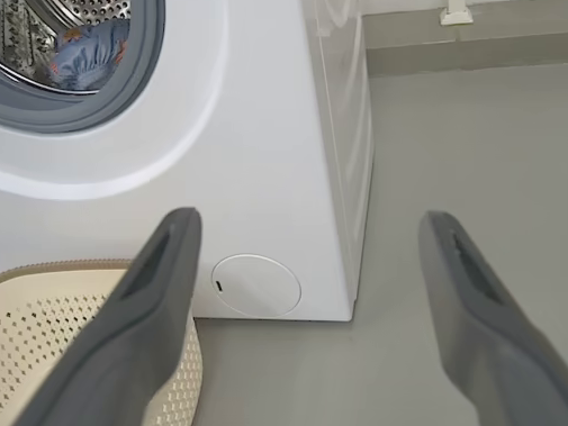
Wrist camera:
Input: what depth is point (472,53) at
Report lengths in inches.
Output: about 41.5 inches
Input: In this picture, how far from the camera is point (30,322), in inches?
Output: about 26.1 inches
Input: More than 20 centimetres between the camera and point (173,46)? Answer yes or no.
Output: yes
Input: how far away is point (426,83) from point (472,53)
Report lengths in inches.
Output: about 4.2 inches
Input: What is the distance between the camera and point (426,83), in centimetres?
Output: about 110.3 centimetres
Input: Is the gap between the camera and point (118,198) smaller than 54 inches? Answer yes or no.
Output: yes
